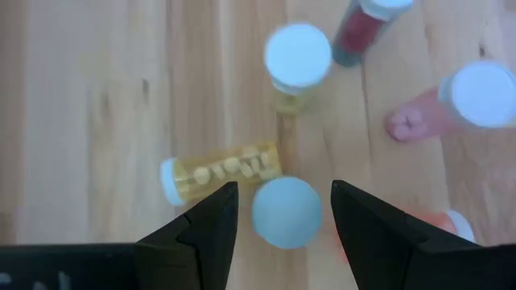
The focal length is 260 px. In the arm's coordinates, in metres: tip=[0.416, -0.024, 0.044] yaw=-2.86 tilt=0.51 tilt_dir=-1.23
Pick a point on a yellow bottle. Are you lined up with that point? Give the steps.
Yellow bottle: pixel (222, 171)
Spot straight below the gripper: (284, 193)
Offset right in the image: about -0.036 m
Offset up in the image: about 0.012 m
Image right, in the arm's axes = (cos(yaw), sin(yaw)) = (cos(-2.86), sin(-2.86)) = (-0.961, -0.278)
Image up, in the arm's axes = (-sin(yaw), cos(yaw)) = (0.278, -0.961)
Move = offset right * image right + offset up * image up = -0.036 * (-0.961, -0.278) + 0.012 * (0.278, -0.961) = (0.038, -0.002) m
Goal = tip + move = (0.416, -0.024) + (0.038, -0.002) = (0.454, -0.026) m
Distance to move = sqrt(0.038^2 + (-0.002)^2) = 0.038 m
Lined up (within 0.02 m)? 0.038 >= 0.02, so no
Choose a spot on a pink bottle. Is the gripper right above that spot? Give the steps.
Pink bottle: pixel (459, 101)
Spot straight below the gripper: (284, 193)
Offset right in the image: about 0.067 m
Offset up in the image: about 0.034 m
Image right, in the arm's axes = (cos(yaw), sin(yaw)) = (cos(-2.86), sin(-2.86)) = (-0.961, -0.278)
Image up, in the arm's axes = (-sin(yaw), cos(yaw)) = (0.278, -0.961)
Move = offset right * image right + offset up * image up = 0.067 * (-0.961, -0.278) + 0.034 * (0.278, -0.961) = (-0.055, -0.051) m
Goal = tip + move = (0.416, -0.024) + (-0.055, -0.051) = (0.361, -0.075) m
Distance to move = sqrt((-0.055)^2 + (-0.051)^2) = 0.075 m
Lined up (within 0.02 m)? 0.075 >= 0.02, so no
